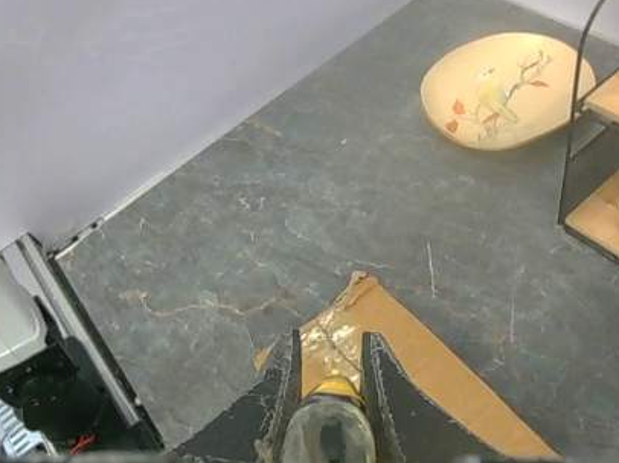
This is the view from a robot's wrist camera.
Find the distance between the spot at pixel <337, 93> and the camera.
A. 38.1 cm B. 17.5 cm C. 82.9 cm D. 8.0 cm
C. 82.9 cm
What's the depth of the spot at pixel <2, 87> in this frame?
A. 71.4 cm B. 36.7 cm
A. 71.4 cm
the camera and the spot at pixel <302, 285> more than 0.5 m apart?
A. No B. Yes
B. Yes
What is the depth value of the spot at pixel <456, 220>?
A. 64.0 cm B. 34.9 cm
A. 64.0 cm
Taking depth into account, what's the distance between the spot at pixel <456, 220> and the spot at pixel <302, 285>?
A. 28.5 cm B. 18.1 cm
B. 18.1 cm
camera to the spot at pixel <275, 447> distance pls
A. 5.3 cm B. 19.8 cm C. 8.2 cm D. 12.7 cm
C. 8.2 cm
